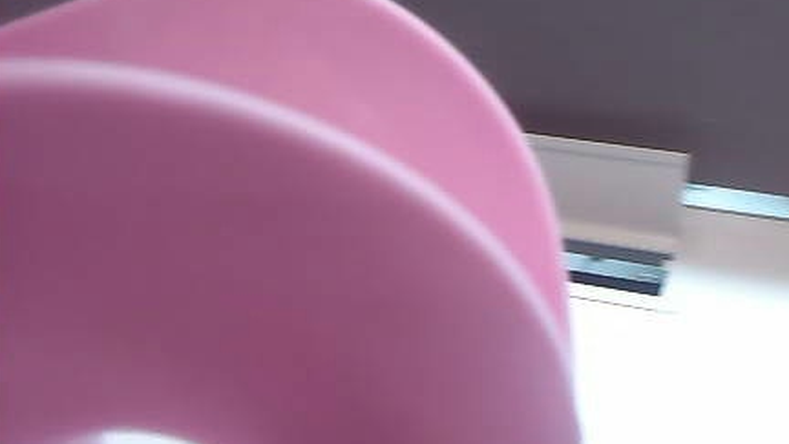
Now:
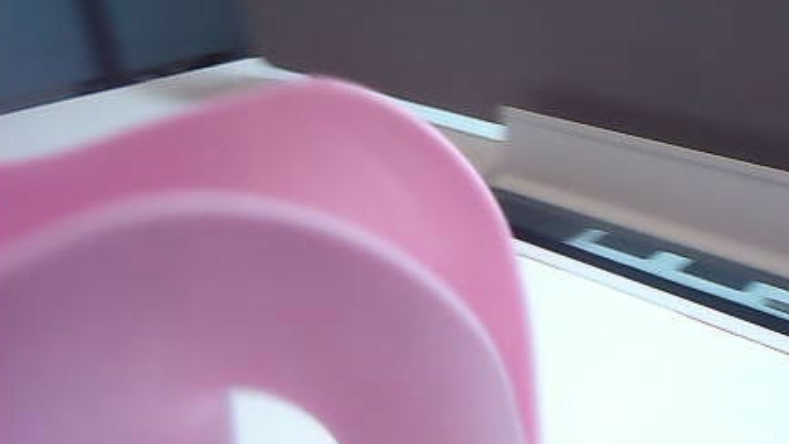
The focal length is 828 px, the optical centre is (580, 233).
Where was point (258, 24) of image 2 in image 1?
out of view
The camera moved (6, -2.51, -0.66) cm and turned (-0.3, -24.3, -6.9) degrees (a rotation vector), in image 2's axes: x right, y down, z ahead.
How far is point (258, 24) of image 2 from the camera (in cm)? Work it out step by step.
Same point in image 1: out of view, so can't triangulate
Depth ≈ 88.7 cm
